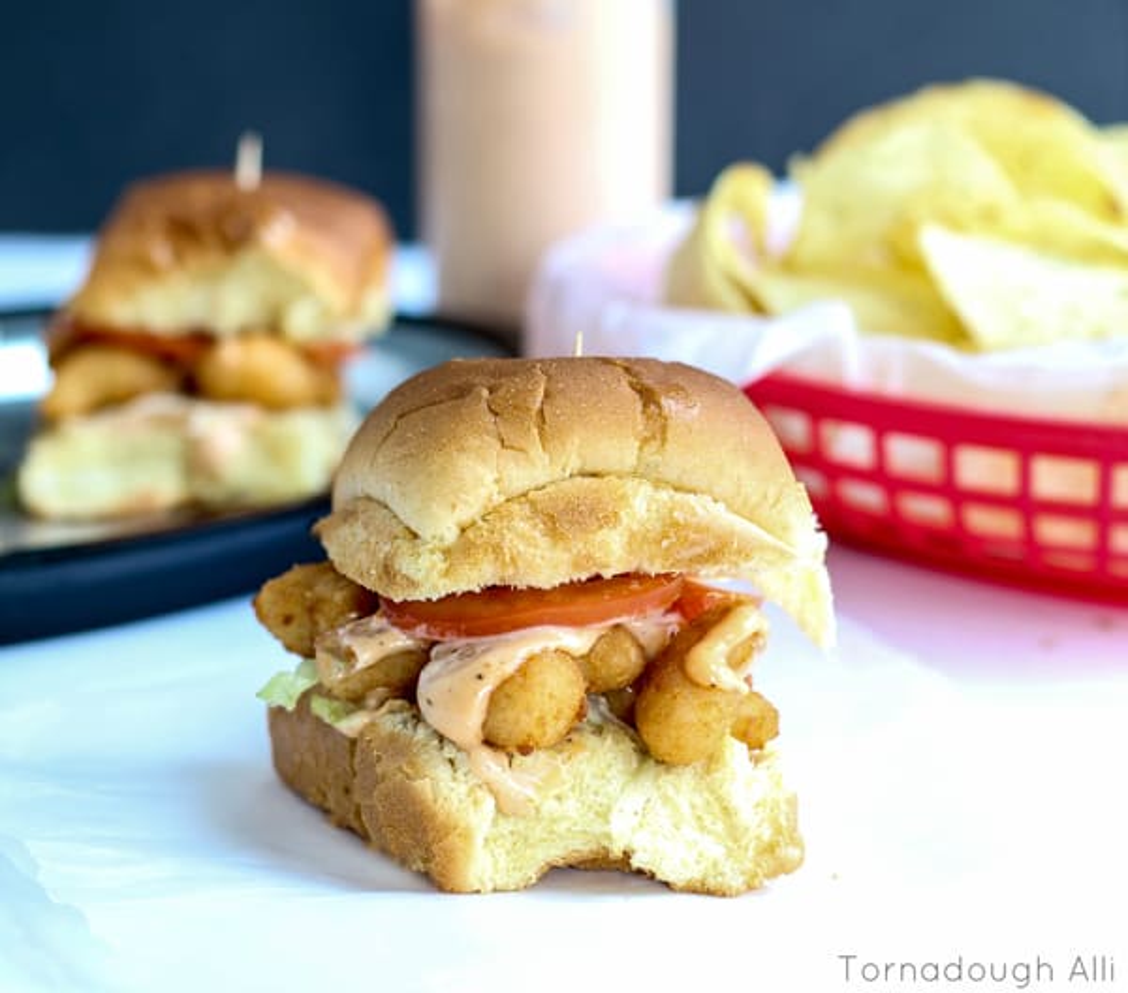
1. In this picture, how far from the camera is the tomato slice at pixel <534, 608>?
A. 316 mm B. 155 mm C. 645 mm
A
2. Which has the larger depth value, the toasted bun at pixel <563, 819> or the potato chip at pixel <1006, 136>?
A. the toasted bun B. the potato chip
B
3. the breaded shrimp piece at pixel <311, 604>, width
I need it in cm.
1.6 cm
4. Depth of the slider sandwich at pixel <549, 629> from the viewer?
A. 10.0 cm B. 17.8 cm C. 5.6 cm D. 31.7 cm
D
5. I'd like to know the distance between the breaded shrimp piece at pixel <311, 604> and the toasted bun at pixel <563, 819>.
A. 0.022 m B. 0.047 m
B
